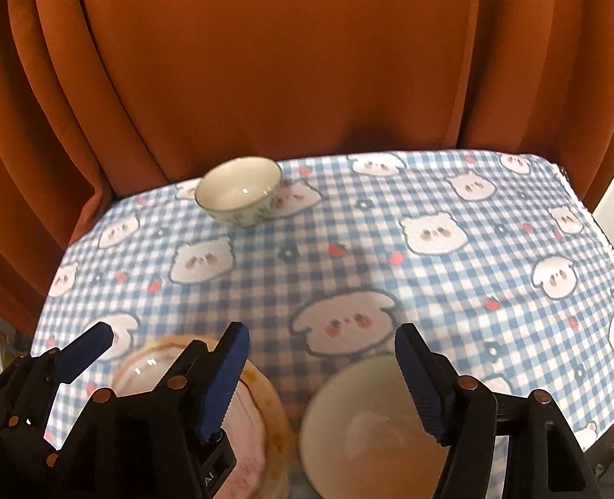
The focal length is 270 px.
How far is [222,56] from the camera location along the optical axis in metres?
0.319

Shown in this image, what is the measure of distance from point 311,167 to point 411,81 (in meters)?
0.237

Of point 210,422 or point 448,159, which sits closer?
point 210,422

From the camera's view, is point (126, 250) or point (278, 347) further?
point (126, 250)

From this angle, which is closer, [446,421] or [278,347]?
[446,421]

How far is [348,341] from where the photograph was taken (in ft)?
0.900

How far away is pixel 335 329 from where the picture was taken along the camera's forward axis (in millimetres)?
284

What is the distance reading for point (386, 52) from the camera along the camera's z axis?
1.085 ft

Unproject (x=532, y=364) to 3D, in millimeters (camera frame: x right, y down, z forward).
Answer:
(264, 133, 219)

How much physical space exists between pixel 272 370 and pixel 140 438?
212 mm

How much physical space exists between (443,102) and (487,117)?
0.424 ft

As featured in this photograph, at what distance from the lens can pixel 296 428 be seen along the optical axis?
0.722 ft

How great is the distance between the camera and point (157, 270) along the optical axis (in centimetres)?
36.0

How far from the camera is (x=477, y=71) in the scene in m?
0.359

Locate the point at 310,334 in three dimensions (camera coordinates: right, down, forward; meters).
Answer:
(0.003, 0.091, 0.284)

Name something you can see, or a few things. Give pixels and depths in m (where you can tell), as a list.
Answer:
- plate (260, 432): 0.178 m
- large pale bowl (367, 442)
- small green-patterned bowl (239, 190): 0.399 m

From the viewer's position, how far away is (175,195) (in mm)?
471

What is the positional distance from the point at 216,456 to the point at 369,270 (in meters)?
0.285
